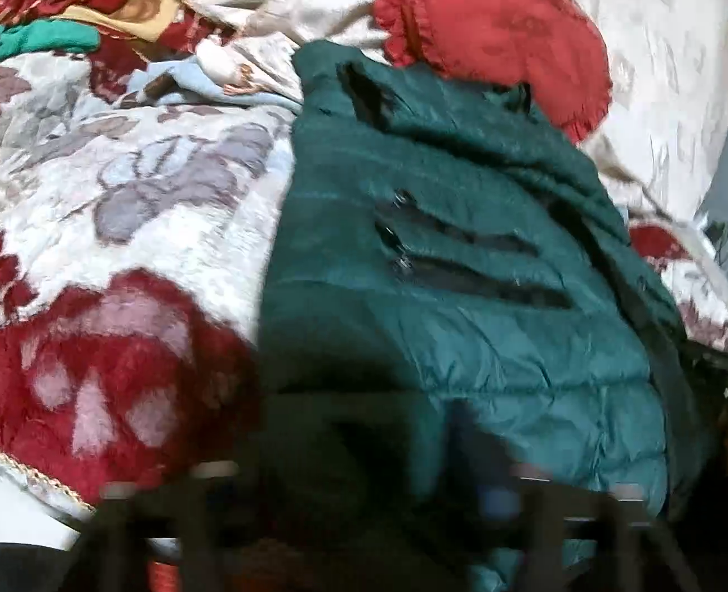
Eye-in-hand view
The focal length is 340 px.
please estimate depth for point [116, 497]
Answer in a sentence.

The distance from the camera to point [116, 497] is 56 mm.

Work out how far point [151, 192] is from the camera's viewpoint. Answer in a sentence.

The depth of point [151, 192] is 157 mm.

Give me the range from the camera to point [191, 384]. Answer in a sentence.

The camera sees point [191, 384] at a depth of 111 mm.

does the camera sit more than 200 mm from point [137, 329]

No

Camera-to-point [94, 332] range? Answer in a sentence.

In camera coordinates, point [94, 332] has a depth of 105 mm.

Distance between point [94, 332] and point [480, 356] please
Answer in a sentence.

As the crow flies, point [94, 332] to point [480, 356] is 154 mm.

